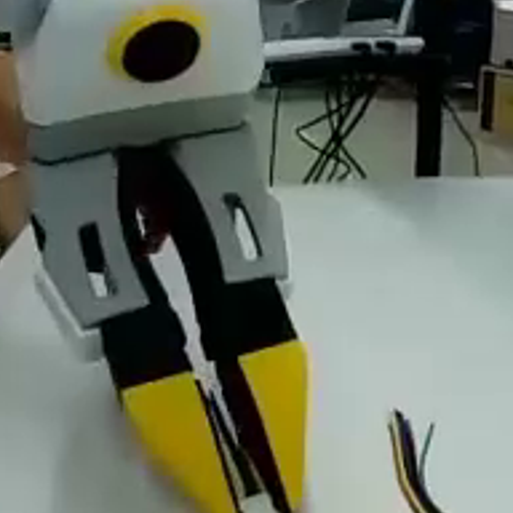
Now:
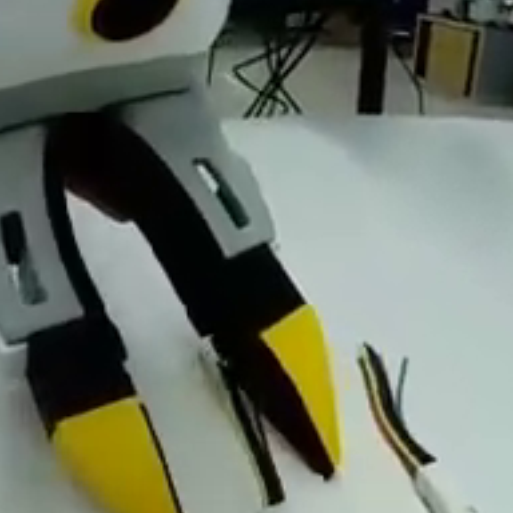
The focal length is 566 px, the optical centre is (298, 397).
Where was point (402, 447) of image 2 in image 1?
[418, 505]
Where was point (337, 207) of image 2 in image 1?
[383, 272]
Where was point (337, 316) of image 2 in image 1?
[372, 380]
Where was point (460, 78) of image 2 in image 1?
out of view
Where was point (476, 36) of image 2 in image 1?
out of view
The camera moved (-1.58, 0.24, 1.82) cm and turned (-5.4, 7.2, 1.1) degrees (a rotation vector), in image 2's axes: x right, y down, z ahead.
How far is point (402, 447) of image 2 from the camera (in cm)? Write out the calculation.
In image 1: (418, 505)
Lens distortion: small
Without the rotation = (418, 505) rotated by (5.4, -7.2, -1.1) degrees = (346, 447)
Shift in x = 346 - 402 = -56 px
Pixels from centre = 346 - 298 = 48 px
Depth = (focal length × move right - pixels from centre × move ahead) / shift = (566 × (-1.58) - 48 × 1.82) / (-56) = (-894.28 - 87.36) / (-56) = -981.64 / (-56) = 17.5 cm
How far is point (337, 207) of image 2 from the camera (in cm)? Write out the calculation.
In image 1: (383, 272)
Lens distortion: too large to triangulate
Depth ≈ 33.6 cm
